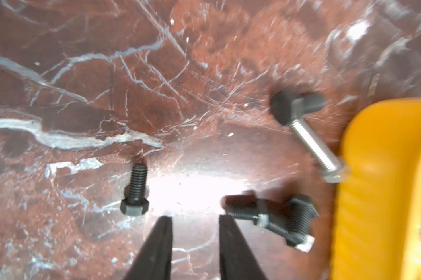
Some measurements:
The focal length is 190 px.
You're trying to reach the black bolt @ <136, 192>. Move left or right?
left
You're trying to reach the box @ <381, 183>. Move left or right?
right
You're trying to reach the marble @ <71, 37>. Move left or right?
left
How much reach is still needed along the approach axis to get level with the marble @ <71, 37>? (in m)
0.072 meters
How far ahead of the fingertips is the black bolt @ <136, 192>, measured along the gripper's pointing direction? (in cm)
3.7 centimeters
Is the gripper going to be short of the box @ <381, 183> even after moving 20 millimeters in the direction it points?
yep
